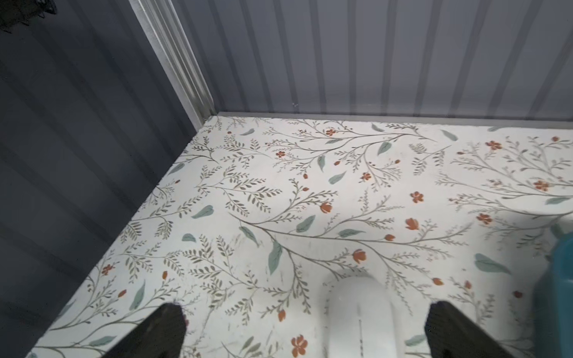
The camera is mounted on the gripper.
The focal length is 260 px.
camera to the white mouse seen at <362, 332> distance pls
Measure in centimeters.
21.8 cm, roughly.
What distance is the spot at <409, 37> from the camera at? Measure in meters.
Around 0.360 m.
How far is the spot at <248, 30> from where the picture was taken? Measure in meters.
That's 0.430 m.
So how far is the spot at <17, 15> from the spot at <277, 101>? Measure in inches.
Best guess: 14.7 in.
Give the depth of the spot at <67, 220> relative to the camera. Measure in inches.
Its depth is about 14.4 in.
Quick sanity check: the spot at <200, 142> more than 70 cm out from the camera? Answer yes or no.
no
